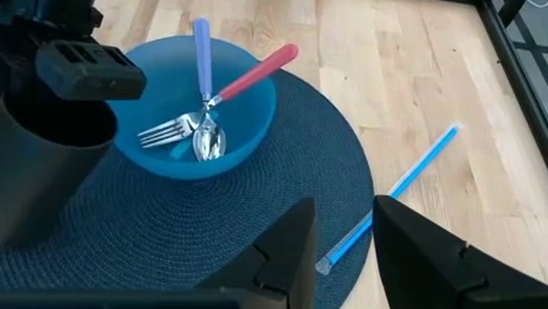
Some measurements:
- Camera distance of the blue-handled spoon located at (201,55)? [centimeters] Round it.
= 42
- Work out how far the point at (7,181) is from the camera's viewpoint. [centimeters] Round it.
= 29
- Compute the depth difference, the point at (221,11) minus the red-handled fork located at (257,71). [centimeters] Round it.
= 16
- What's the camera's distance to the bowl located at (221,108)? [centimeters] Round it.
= 45
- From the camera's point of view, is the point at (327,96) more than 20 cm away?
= yes
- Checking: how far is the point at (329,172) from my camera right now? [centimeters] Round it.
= 43
